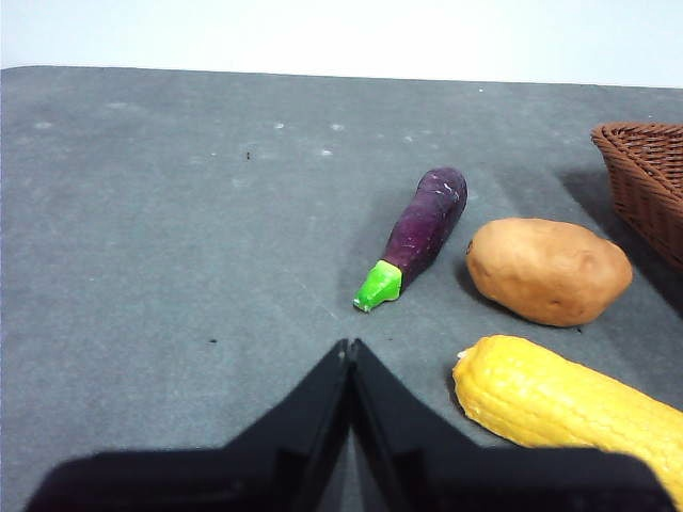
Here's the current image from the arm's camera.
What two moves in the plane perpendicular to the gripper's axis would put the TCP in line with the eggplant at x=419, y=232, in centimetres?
4.6 cm right / 2.5 cm down
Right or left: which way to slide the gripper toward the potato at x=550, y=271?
right
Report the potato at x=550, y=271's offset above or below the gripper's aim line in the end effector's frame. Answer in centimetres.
3.1 cm down
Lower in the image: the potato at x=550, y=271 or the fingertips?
the fingertips
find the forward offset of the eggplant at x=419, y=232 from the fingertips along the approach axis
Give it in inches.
roughly 7.5 in
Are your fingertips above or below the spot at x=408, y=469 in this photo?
above
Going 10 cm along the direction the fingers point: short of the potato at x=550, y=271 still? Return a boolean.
true
